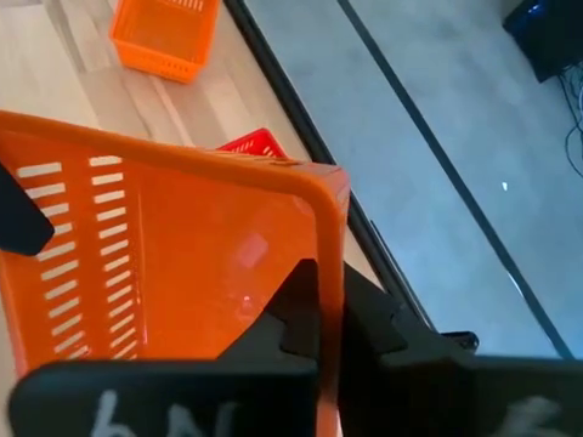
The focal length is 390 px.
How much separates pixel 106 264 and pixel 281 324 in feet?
0.352

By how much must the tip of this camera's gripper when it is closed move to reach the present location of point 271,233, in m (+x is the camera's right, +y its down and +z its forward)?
(-0.013, -0.012, 0.048)

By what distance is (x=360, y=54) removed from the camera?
1763 mm

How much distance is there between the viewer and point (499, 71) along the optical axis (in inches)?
84.53

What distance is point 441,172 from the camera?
1.738 m

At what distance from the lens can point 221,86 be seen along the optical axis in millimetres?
527

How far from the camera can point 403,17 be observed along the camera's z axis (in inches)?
77.63

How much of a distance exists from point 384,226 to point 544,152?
116.8 centimetres

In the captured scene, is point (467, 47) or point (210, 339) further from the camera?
point (467, 47)

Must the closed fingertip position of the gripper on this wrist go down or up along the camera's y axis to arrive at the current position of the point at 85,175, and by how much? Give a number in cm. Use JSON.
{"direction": "up", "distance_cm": 3.3}

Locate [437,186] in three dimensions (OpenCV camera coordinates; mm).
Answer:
(626, -138, 1702)

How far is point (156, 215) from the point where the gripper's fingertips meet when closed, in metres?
0.080

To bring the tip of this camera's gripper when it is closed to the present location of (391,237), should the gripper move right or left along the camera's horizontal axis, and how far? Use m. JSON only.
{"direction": "right", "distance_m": 0.378}

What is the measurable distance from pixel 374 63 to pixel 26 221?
1869 millimetres

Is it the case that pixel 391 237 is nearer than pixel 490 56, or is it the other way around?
pixel 391 237

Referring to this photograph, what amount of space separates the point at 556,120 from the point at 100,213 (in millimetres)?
2625

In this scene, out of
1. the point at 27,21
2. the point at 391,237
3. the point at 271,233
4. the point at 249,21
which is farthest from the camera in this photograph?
the point at 391,237

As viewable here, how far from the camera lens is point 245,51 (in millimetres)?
560

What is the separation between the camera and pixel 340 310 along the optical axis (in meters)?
0.079

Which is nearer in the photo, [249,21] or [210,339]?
[210,339]

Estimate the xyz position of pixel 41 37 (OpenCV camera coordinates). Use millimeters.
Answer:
(-300, -218, 447)

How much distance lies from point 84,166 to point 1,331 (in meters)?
0.321

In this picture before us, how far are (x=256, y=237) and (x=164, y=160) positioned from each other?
3.21 inches

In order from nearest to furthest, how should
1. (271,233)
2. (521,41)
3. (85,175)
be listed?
(85,175)
(271,233)
(521,41)

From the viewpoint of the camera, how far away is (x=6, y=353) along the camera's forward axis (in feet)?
1.134

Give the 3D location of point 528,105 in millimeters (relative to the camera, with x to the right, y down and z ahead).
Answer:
(1285, -616, 2155)

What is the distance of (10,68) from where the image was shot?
1.383ft
